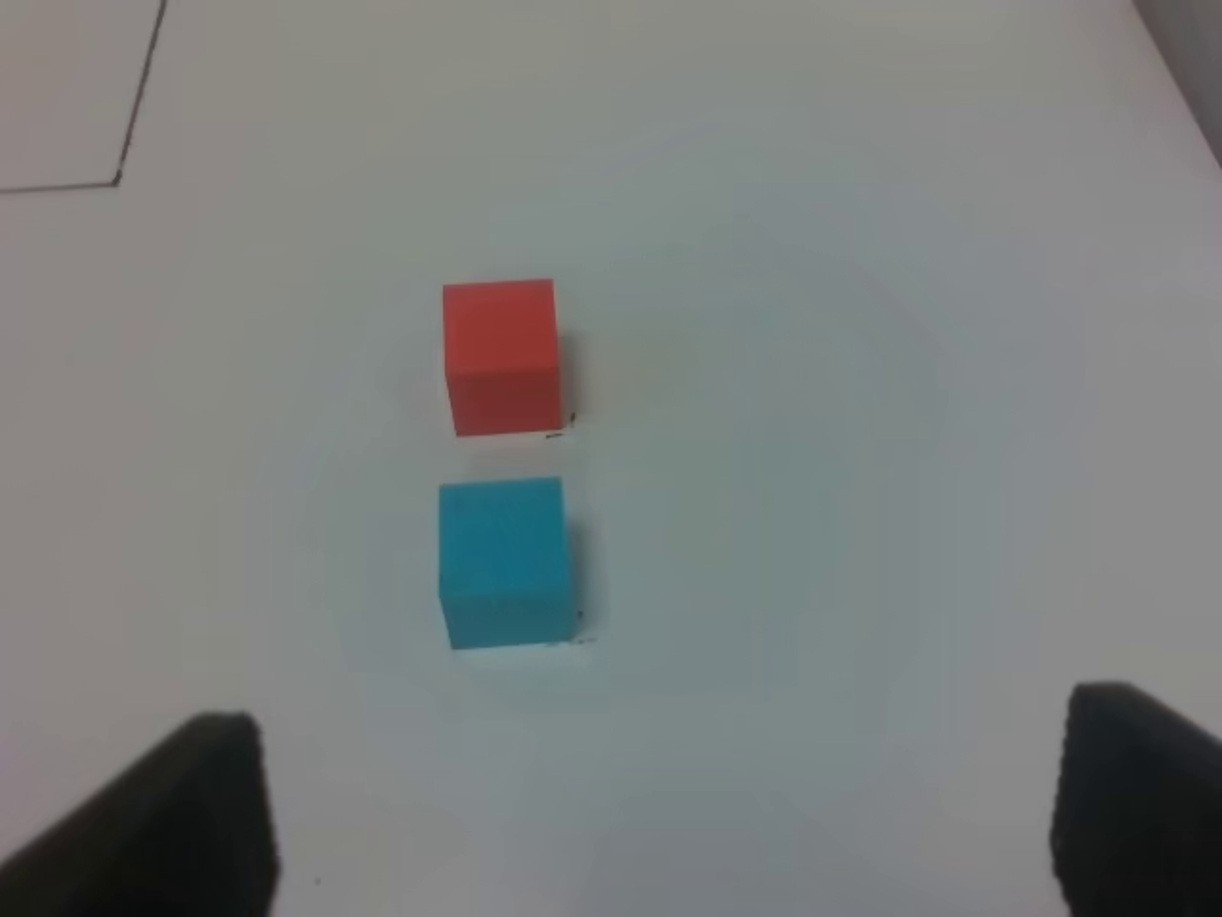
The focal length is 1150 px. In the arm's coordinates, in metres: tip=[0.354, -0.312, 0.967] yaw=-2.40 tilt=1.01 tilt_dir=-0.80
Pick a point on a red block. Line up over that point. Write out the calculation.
Red block: pixel (501, 354)
Where the gripper would land: below the image
Offset right in the image: about -0.051 m
Offset up in the image: about 0.220 m
Image right, in the arm's axes = (cos(yaw), sin(yaw)) = (cos(-2.40), sin(-2.40)) = (-0.737, -0.675)
Image up, in the arm's axes = (-sin(yaw), cos(yaw)) = (0.675, -0.737)
Move = offset right * image right + offset up * image up = -0.051 * (-0.737, -0.675) + 0.220 * (0.675, -0.737) = (0.186, -0.128) m
New position = tip + move = (0.354, -0.312) + (0.186, -0.128) = (0.540, -0.440) m
Length of the move = sqrt(0.186^2 + (-0.128)^2) = 0.226 m
Lined up to begin with (within 0.02 m)? 0.226 >= 0.02, so no
